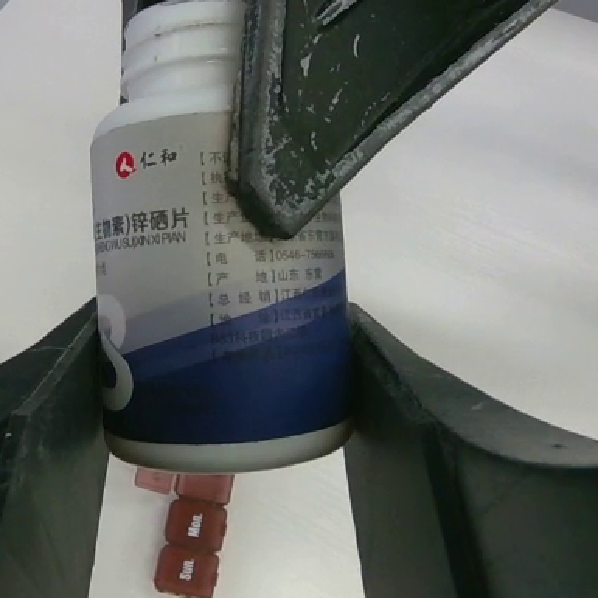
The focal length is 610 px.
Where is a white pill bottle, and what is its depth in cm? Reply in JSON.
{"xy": [222, 317], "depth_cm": 10.1}
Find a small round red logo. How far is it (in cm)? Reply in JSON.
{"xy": [126, 162], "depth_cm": 10.7}
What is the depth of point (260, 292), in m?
0.102
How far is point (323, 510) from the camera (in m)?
0.427
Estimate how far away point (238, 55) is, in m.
0.110
